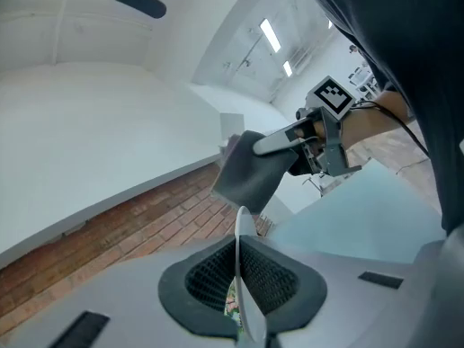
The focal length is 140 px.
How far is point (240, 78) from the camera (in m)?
3.115
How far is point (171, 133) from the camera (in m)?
0.847
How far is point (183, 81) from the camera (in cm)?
111.2
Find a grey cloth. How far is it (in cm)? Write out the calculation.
Position in the image: (249, 179)
Endpoints: (225, 157), (277, 186)
Span in pixels = sqrt((277 - 225)^2 + (186 - 157)^2) = 60 px
Physical span: about 10.0 cm
Depth = focal length * physical span / span in pixels = 140 * 10.0 / 60 = 23.3 cm
